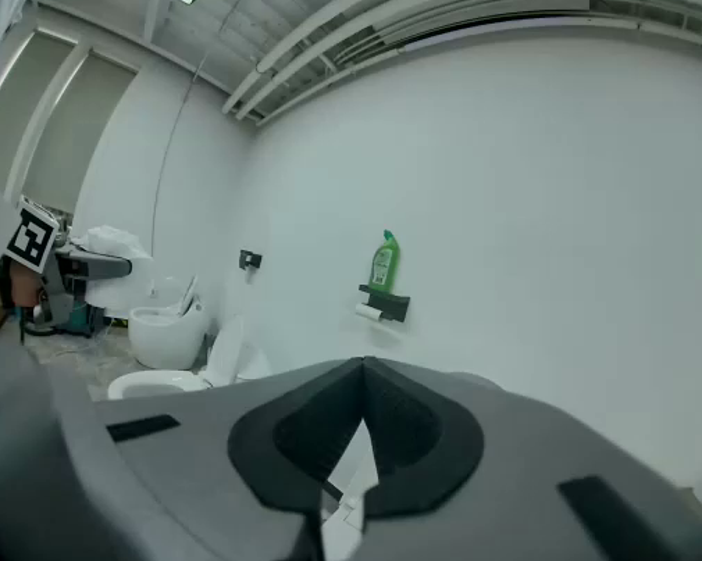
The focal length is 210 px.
**how far away is the bottle at column 384, row 264 from the camera in this shot
In centimetres, please. Number only.**
77.0

**Say the depth of pixel column 324, row 103. In centimetres, please. Number only.**
132.4

**Tell me the distance between the bottle at column 384, row 264 and pixel column 332, row 152. In centimetres, please. Number only.**
84.8

